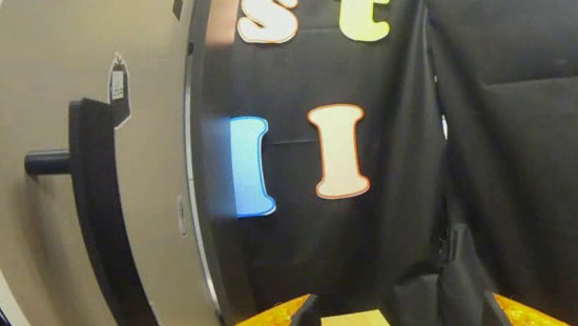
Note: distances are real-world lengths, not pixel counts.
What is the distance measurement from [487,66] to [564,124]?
0.991ft

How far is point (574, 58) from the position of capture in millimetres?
498

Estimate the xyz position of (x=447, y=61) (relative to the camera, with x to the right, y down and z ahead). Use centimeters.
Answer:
(47.4, -36.7, 91.4)

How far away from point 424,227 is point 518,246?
1.067 feet

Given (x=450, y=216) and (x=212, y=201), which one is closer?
(x=212, y=201)

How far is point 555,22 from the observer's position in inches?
20.87

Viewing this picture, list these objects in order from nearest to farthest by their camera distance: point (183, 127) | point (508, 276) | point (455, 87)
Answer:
point (183, 127), point (508, 276), point (455, 87)

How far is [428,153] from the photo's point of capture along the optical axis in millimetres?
971

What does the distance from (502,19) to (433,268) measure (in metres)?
0.894

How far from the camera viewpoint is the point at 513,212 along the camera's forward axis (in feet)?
2.281

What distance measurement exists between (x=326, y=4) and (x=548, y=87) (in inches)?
29.52

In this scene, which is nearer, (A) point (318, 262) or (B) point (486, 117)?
(B) point (486, 117)

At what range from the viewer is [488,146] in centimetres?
77.5

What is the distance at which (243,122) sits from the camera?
35.56 inches

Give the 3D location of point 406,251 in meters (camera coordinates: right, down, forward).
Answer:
(0.363, 0.330, 0.997)

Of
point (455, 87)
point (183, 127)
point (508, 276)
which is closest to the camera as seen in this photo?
point (183, 127)

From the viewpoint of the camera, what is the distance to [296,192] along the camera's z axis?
0.979 meters

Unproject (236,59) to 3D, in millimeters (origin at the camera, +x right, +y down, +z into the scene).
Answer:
(-166, -328, 924)

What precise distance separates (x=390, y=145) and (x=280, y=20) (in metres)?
0.573

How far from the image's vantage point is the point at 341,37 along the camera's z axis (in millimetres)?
1004

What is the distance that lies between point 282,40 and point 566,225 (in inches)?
37.73

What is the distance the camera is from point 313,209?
992 millimetres

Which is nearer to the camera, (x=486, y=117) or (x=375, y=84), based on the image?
(x=486, y=117)
